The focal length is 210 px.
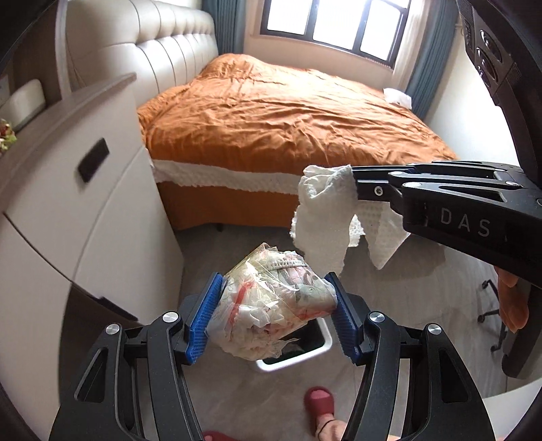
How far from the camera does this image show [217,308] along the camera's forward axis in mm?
87

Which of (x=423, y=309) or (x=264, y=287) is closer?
(x=264, y=287)

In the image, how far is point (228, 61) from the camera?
1.172 metres

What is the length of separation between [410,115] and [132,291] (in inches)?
81.71

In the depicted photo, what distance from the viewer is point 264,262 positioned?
98 millimetres

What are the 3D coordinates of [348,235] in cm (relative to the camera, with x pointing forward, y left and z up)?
(13.4, -5.2, -0.6)

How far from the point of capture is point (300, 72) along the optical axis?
1.465m

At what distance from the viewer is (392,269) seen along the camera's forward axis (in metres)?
0.978

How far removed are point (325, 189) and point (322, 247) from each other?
0.038 metres

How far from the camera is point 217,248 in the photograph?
3.102ft

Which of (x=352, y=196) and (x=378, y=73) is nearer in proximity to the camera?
(x=352, y=196)

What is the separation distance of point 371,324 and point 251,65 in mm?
1659

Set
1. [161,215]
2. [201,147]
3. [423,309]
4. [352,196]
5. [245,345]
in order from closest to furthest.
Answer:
[245,345] < [352,196] < [161,215] < [201,147] < [423,309]

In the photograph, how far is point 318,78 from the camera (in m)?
1.405

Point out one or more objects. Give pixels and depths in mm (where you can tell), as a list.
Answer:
- red slipper (318, 404)
- white trash bin (317, 350): 459 mm
- towel (325, 214): 125 mm

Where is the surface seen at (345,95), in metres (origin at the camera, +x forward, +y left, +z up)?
(1.163, -0.513, 0.900)

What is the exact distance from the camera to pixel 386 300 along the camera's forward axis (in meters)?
0.863

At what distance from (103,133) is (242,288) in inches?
13.08
